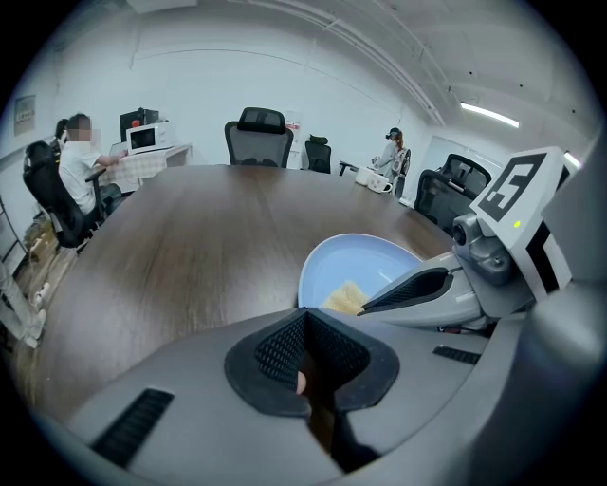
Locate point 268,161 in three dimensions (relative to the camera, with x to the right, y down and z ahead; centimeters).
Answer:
(-30.4, -65.0, 108.5)

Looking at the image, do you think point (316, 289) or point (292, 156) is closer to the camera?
point (316, 289)

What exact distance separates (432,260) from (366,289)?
0.10m

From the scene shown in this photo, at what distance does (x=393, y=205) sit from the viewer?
63.1 centimetres

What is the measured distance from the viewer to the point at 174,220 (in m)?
0.21

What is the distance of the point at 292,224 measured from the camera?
28.2 cm

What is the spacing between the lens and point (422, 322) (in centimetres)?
6.8

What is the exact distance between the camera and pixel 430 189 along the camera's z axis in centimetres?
77.8

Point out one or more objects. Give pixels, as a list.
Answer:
- person [76, 172]

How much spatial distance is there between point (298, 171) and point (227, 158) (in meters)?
2.16

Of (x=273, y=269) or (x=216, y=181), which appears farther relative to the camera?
(x=216, y=181)

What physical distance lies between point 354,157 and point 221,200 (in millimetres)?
3445

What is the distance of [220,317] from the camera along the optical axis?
4.74 inches

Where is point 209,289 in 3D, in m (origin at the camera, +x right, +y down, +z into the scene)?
(-0.109, 0.055, 0.140)

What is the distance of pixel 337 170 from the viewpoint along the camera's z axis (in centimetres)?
294.5

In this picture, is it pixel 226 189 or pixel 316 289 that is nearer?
pixel 316 289

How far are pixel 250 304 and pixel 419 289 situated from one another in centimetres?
17.3

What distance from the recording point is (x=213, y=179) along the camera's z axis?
0.39 meters
